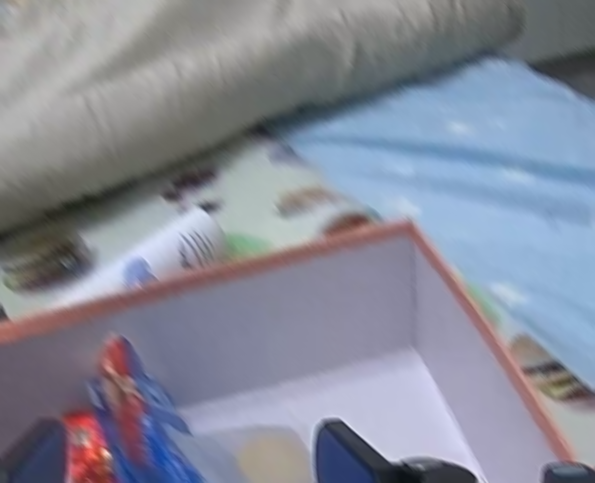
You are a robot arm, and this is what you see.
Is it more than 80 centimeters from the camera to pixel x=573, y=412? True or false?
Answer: False.
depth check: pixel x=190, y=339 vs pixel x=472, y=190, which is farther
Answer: Pixel x=472, y=190.
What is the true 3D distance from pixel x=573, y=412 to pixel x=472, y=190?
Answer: 27.4 centimeters.
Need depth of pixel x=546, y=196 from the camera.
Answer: 61.0 centimeters.
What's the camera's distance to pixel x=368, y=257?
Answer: 43.6 centimeters.
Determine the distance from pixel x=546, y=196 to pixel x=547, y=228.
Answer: 4.2 centimeters.
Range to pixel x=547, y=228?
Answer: 58.3 centimeters.
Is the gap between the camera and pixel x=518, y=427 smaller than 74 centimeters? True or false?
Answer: True.
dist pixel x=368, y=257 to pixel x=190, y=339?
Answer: 13.1 centimeters.
